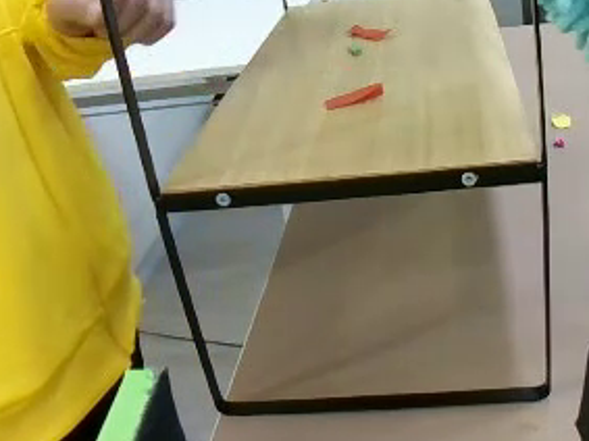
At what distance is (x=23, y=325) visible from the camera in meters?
0.586

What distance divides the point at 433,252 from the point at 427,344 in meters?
0.114

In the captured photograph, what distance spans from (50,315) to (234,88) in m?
0.254

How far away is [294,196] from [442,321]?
0.591 feet

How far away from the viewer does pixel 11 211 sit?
1.895ft

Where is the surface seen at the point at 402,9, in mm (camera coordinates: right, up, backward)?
(96, 189, -650)

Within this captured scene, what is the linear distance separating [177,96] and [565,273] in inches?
33.33

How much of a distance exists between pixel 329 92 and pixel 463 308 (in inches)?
7.05

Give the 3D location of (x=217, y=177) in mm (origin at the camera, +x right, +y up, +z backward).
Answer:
(-42, 23, -408)

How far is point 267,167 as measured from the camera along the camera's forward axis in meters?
0.406

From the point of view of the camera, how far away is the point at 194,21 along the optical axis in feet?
4.909

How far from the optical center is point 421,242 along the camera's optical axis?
60.6 centimetres

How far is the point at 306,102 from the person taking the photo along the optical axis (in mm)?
478

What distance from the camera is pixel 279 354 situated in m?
0.513

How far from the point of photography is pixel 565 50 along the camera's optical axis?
3.115ft

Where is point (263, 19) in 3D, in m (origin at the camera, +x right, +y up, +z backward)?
(-0.062, 0.382, -1.395)

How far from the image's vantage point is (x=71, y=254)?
25.30 inches

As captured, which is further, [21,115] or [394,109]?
[21,115]

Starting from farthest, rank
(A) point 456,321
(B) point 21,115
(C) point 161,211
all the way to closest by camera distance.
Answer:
(B) point 21,115
(A) point 456,321
(C) point 161,211

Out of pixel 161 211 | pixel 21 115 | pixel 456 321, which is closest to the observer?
pixel 161 211

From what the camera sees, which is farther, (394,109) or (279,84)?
(279,84)

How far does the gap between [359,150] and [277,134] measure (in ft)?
0.200

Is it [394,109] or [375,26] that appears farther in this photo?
[375,26]
